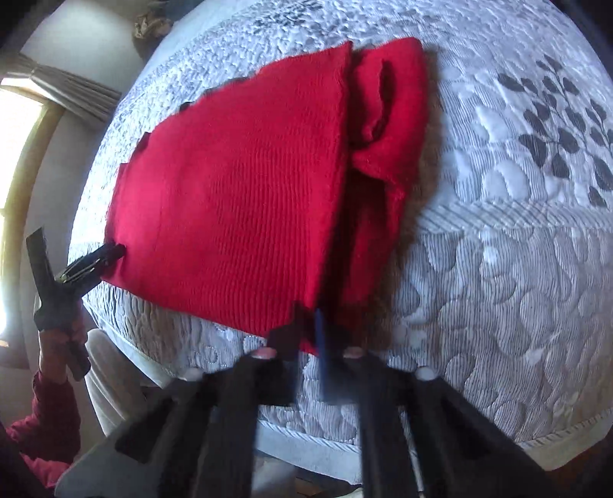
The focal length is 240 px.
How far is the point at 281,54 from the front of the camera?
229 millimetres

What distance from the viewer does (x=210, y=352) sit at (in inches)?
6.94

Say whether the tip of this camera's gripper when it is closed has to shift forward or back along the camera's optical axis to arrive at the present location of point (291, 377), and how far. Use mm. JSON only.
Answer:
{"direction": "back", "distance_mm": 52}

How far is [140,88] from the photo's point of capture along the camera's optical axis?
1.701 feet

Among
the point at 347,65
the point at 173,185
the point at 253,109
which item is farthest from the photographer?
the point at 173,185

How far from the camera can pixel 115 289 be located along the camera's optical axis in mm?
277

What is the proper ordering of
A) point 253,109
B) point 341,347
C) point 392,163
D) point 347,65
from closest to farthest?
point 341,347
point 392,163
point 347,65
point 253,109

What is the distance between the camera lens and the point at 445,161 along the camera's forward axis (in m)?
0.115

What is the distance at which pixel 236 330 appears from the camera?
16.5cm

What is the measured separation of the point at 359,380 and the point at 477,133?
0.496 ft

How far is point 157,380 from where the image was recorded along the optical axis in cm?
22.1

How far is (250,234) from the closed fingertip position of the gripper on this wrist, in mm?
67

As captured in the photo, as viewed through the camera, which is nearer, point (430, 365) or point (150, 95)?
point (430, 365)

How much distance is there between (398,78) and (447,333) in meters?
0.163

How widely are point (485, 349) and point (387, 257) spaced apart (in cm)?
7.8

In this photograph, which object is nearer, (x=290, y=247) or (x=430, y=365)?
(x=430, y=365)

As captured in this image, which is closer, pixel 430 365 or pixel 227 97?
pixel 430 365

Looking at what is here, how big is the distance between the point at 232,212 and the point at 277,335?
103 millimetres

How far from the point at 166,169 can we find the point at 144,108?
428 mm

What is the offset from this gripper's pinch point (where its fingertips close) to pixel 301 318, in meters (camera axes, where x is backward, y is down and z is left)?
(0.017, -0.004, 0.004)

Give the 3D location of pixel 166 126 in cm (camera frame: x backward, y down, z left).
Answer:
(-27.6, -19.2, 21.6)

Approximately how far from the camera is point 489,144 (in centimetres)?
10.1

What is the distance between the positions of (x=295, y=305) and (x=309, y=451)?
124mm

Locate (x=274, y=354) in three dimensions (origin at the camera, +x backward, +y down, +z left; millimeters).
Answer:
(-80, 38, 12)

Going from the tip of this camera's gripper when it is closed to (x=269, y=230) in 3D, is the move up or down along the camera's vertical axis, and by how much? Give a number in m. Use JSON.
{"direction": "up", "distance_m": 0.050}

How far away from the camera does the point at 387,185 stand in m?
0.118

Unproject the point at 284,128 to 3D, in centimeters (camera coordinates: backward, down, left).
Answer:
(-15.6, -9.0, 1.7)
